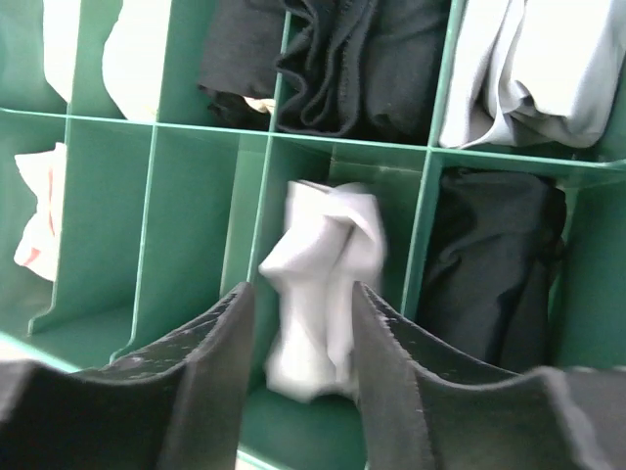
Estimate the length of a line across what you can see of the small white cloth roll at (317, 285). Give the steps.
Physical size: about 9.1 cm
Edges: (296, 399), (336, 187)
Size in pixels = sqrt((336 - 296)^2 + (399 - 187)^2) = 216 px
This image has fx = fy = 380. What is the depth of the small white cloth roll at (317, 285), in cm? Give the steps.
Distance from the camera = focal length * physical size / size in pixels = 380 * 9.1 / 216 = 16.0 cm
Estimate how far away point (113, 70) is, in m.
0.193
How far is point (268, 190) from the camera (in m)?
0.147
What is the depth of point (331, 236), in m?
0.152
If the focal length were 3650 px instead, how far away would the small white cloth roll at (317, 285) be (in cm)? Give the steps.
Distance from the camera = focal length * physical size / size in pixels = 3650 * 9.1 / 216 = 153.8 cm
